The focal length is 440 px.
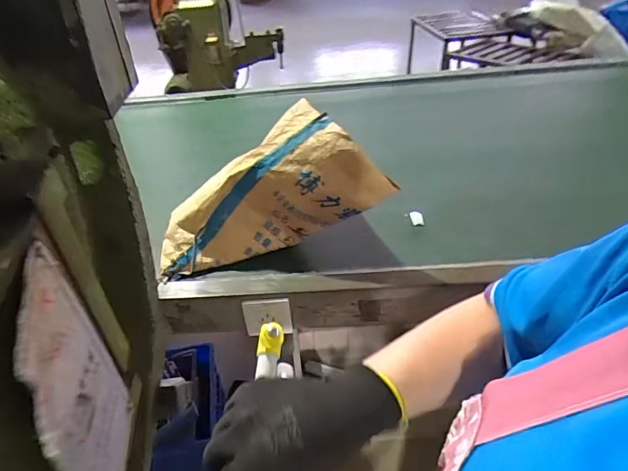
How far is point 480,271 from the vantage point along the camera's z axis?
0.834 metres

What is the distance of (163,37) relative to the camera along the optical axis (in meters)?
2.196

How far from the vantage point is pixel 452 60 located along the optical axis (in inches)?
103.16

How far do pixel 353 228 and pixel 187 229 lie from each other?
34.7cm

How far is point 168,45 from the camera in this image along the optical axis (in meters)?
2.260

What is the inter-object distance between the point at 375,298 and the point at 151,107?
3.376 feet

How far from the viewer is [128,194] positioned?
22.4 cm

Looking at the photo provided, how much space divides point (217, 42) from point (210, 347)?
5.201 feet

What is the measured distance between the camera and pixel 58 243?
153mm

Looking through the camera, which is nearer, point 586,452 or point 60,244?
point 60,244

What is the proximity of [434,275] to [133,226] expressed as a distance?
27.07 inches

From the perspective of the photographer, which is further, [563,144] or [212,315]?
[563,144]

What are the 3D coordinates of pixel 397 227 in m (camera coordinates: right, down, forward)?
(0.176, -0.016, 0.968)

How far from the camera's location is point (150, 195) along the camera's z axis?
4.231 feet

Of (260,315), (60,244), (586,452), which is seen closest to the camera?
(60,244)

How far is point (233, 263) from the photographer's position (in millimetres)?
888

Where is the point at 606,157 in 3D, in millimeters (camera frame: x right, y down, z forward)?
(923, -244, 1511)

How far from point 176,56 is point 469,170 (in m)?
1.845

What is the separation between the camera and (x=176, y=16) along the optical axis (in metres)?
1.972

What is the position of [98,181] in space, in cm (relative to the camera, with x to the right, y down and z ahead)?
(-11.0, -2.8, 21.8)

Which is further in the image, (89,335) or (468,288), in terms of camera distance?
(468,288)

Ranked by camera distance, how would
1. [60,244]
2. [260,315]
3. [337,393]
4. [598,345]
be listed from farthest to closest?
[260,315] > [337,393] > [598,345] > [60,244]

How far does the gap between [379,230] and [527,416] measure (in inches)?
29.06
